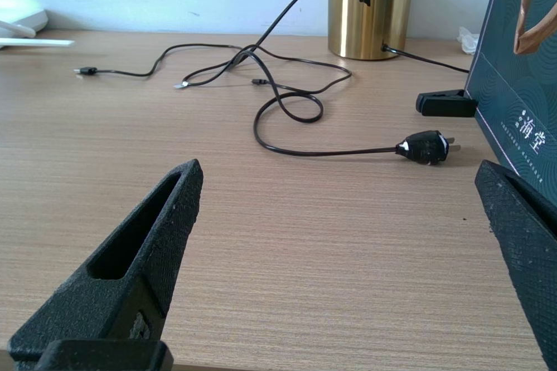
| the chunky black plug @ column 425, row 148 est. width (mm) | 28 |
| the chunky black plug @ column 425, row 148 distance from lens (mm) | 302 |
